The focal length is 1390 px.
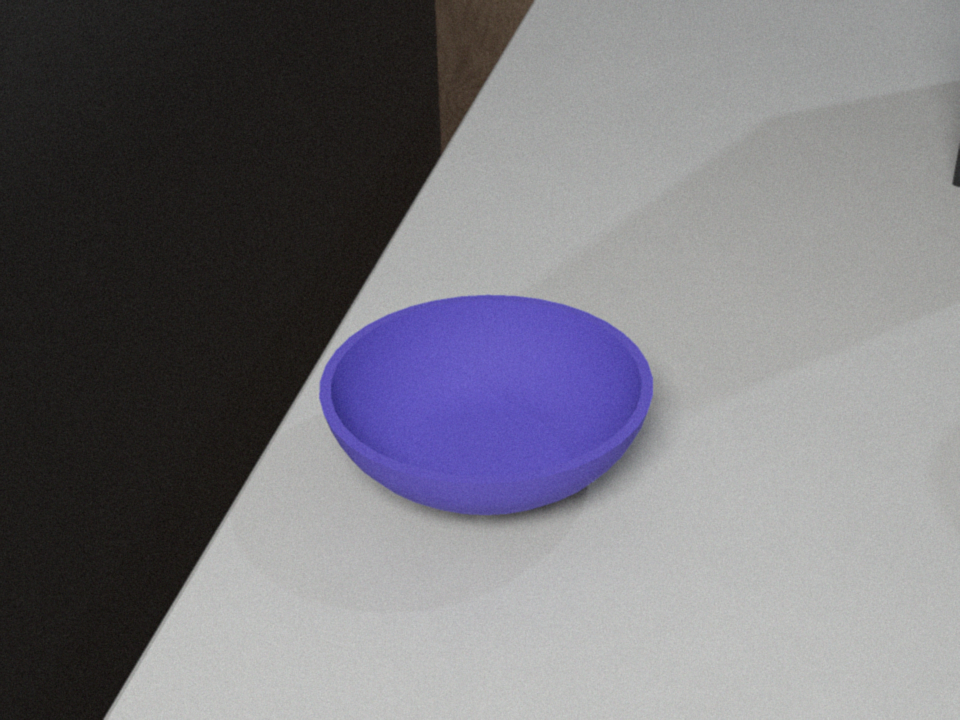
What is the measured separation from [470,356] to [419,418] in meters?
0.025

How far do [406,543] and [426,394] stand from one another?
0.183ft

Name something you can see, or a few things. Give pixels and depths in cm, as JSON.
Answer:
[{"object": "bowl", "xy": [486, 401], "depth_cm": 38.7}]

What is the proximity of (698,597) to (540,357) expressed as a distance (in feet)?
0.302

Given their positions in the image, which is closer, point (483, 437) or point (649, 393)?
point (649, 393)

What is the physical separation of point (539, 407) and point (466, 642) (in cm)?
8.8

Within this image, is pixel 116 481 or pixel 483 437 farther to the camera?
pixel 116 481

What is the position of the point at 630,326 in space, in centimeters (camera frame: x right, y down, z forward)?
(4.6, -1.0, 42.6)

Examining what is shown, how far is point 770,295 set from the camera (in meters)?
0.440

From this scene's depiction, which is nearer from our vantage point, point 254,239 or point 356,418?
point 356,418

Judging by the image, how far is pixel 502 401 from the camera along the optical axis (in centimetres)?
38.7

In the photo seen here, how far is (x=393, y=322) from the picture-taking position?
0.383 metres

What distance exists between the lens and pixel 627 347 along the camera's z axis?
36.8 cm

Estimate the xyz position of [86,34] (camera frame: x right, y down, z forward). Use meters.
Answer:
(-0.150, -0.124, 0.528)

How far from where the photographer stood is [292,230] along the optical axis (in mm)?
772

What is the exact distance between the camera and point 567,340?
1.265 ft

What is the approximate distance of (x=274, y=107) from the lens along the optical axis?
72.5 centimetres

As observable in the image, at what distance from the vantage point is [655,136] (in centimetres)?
54.2
